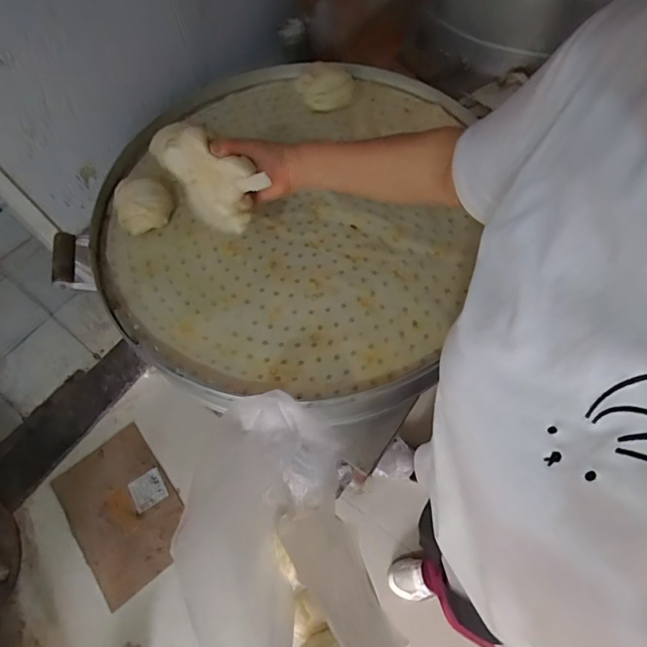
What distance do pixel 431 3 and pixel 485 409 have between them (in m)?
0.820

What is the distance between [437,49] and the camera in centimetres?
82.8

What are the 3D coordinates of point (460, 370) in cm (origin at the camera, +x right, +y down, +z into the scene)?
(9.2, 3.2, 27.8)

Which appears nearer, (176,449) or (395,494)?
(395,494)

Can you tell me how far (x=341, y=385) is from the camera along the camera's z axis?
0.571m

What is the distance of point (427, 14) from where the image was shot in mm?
773

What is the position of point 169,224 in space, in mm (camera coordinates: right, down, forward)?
(-259, -166, 699)

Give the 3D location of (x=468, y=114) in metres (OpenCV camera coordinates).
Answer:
(0.266, -0.384, 0.763)

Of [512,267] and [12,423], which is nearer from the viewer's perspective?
[512,267]

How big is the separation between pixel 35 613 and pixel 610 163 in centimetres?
160.9

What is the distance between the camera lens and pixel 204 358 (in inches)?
23.87

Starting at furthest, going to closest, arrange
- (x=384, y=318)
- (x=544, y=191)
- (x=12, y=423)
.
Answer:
(x=12, y=423), (x=384, y=318), (x=544, y=191)

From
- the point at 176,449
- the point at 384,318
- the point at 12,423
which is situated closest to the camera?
the point at 384,318

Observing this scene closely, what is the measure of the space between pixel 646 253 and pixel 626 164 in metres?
0.044

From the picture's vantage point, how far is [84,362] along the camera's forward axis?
148.3 centimetres

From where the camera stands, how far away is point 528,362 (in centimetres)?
24.0

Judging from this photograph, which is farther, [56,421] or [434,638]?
[56,421]

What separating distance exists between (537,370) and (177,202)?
660 millimetres

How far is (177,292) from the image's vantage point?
653 millimetres

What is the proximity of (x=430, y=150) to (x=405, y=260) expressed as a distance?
199 millimetres

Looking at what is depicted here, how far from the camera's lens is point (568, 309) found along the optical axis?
0.727 feet

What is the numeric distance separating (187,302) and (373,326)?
0.945 feet

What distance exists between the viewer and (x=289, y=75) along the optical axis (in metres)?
0.824
